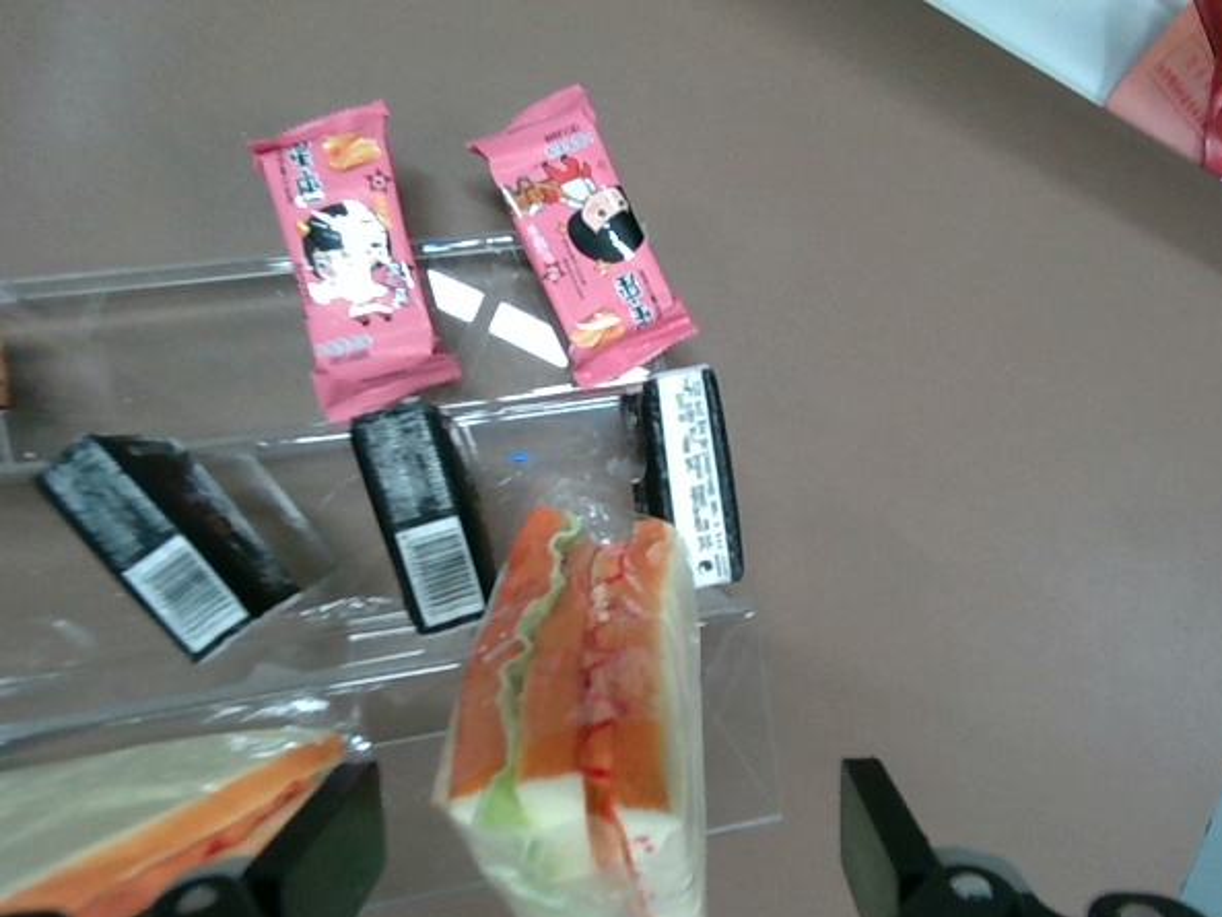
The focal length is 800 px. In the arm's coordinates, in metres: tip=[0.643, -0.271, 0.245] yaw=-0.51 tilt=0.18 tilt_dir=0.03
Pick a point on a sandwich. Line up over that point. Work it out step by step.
Sandwich: at (582, 722)
Spot straight below the gripper: (618, 768)
Gap right in the picture ≈ -0.007 m
Gap up in the picture ≈ 0.006 m
Picture right, in the arm's axes = (cos(yaw), sin(yaw)) = (cos(-0.51), sin(-0.51)) = (0.873, -0.488)
Picture up, in the arm's axes = (-sin(yaw), cos(yaw)) = (0.488, 0.873)
Move = gap right × picture right + gap up × picture up = -0.007 × (0.873, -0.488) + 0.006 × (0.488, 0.873) = (-0.003, 0.009) m
New position = tip + move = (0.643, -0.271) + (-0.003, 0.009) = (0.640, -0.262) m
Length of the move = √((-0.003)² + 0.009²) = 0.009 m
Lined up to begin with (within 0.02 m)? 0.009 < 0.02, so yes
